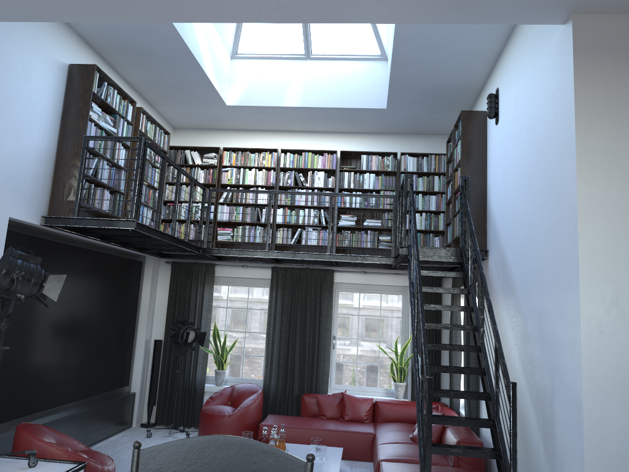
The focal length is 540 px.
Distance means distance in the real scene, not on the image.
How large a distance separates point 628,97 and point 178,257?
21.2 ft

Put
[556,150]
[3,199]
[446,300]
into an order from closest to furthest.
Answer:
[556,150] → [3,199] → [446,300]

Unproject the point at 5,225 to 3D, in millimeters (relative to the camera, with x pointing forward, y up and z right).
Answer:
(4794, -103, -2719)

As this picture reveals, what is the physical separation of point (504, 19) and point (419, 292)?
7.33 feet

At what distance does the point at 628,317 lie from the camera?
10.8ft

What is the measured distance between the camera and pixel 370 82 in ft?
24.6

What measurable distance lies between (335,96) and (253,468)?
6.73m

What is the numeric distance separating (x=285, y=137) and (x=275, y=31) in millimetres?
1735

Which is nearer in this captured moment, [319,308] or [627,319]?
[627,319]

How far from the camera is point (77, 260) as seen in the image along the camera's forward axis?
6231 millimetres

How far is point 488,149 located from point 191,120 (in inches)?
177

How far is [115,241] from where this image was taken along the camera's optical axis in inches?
266

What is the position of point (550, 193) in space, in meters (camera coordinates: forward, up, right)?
(3.98, 0.15, 1.72)

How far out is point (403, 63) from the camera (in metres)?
6.07

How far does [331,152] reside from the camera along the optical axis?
27.0ft

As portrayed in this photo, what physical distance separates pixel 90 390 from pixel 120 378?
2.71ft

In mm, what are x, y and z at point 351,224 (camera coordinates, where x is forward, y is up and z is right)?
(7950, -153, 534)

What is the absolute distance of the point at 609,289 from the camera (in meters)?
3.34

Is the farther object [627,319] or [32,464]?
[32,464]

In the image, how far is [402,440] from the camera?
6.11m

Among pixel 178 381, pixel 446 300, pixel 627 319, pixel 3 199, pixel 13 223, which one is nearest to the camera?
pixel 627 319

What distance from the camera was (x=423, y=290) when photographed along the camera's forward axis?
5.43 m
